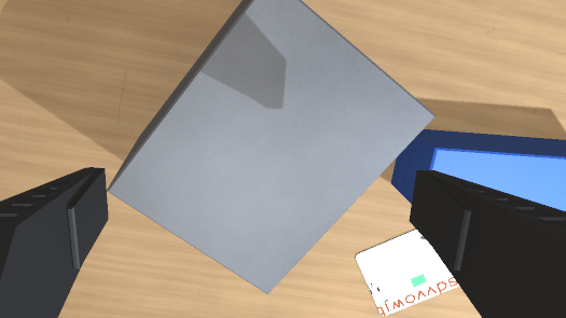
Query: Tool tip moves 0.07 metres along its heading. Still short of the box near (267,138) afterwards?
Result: no
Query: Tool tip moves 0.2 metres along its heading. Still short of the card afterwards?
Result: no
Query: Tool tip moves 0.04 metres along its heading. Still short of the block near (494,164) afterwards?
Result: yes
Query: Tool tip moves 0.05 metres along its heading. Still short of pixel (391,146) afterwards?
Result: no
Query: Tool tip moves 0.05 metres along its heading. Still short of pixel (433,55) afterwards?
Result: yes
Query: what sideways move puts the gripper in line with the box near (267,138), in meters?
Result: right 0.006 metres
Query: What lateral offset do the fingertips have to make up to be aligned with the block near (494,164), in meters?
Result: right 0.124 metres
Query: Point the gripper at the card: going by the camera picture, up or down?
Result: down
